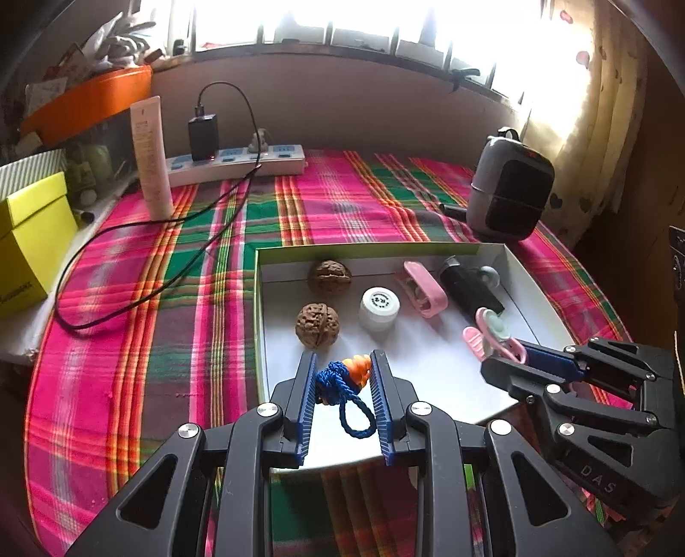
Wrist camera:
**Need the closer of point x=234, y=238 and point x=179, y=288 to the camera. Answer in a sentence.**
Point x=179, y=288 is closest.

**the depth at point x=407, y=337? I need it in mm. Answer in a sentence.**
I'd estimate 189 millimetres.

**Which is farther away in this picture, point x=375, y=98 or point x=128, y=270? Answer in a sentence.**
Point x=375, y=98 is more distant.

**closest to cam between point x=464, y=176 and point x=136, y=190? Answer in a sentence.**
Point x=136, y=190 is nearer the lens.

**Roughly how far is point x=179, y=288 from point x=128, y=270 in the actual scene? I need it in mm. Tell me briefly.**
Roughly 75 millimetres.

